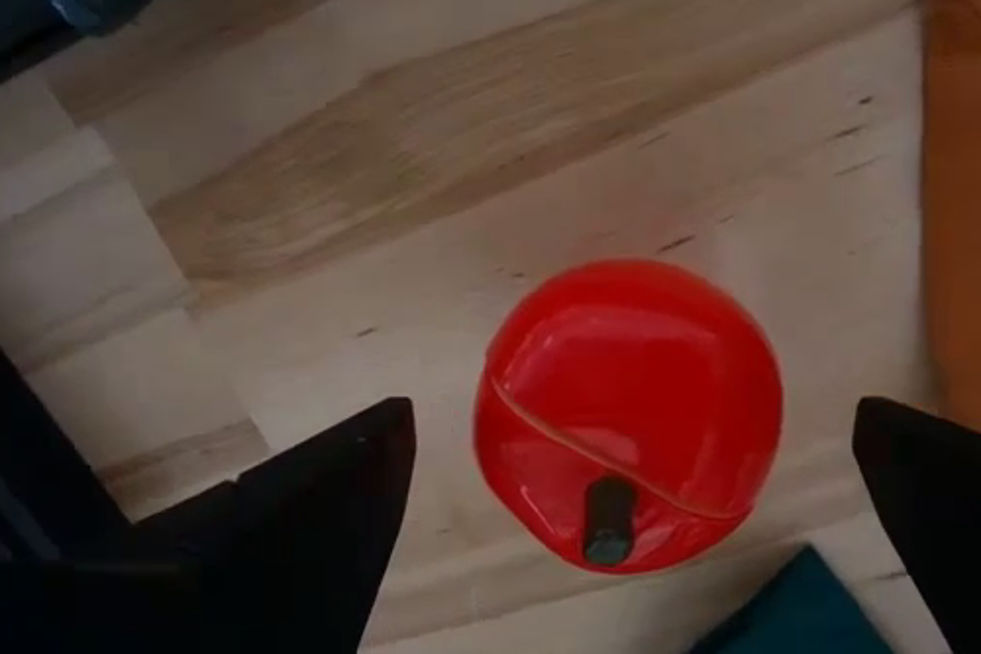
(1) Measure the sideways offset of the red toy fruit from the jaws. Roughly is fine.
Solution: 2 mm left
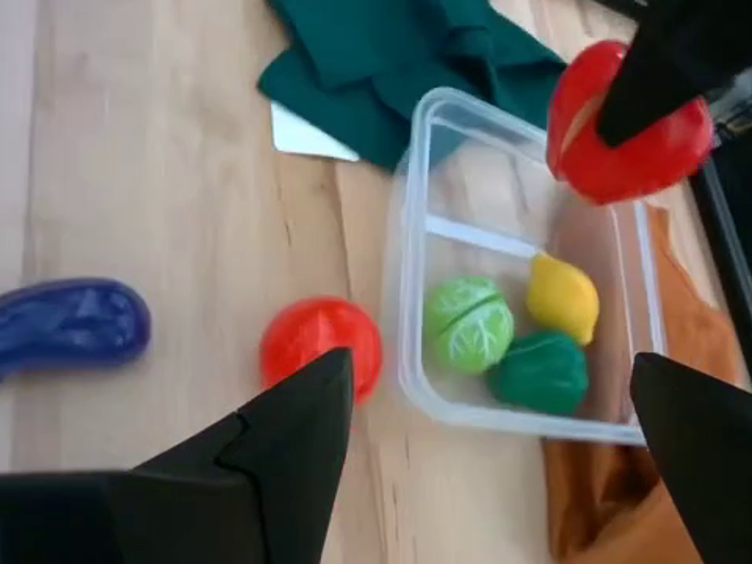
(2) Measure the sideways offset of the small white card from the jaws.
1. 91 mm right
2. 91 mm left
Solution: 2
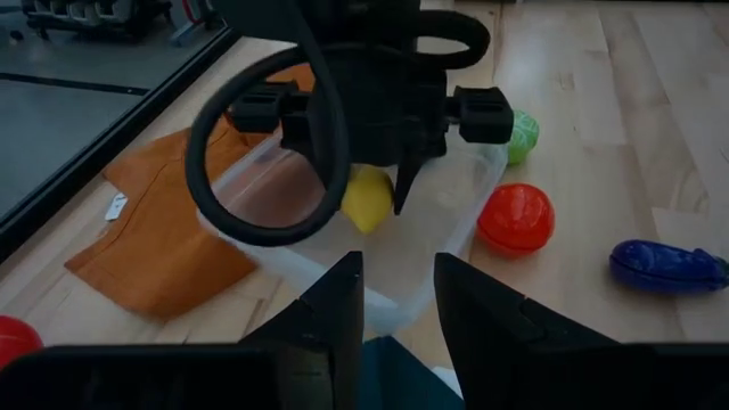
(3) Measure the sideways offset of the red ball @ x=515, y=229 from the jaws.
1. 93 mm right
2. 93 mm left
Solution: 1
